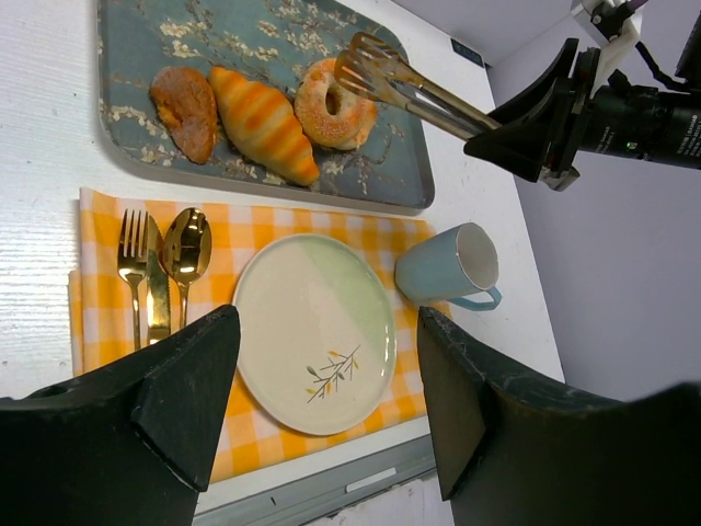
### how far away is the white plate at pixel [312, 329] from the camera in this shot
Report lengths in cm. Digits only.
45.5

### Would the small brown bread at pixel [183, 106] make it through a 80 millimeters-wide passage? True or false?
true

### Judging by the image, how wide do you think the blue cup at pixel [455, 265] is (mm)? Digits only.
85

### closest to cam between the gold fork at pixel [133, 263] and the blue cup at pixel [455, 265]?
gold fork

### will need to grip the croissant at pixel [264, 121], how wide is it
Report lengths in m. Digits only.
0.073

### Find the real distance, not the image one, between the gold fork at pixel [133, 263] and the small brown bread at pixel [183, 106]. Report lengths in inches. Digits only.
6.3

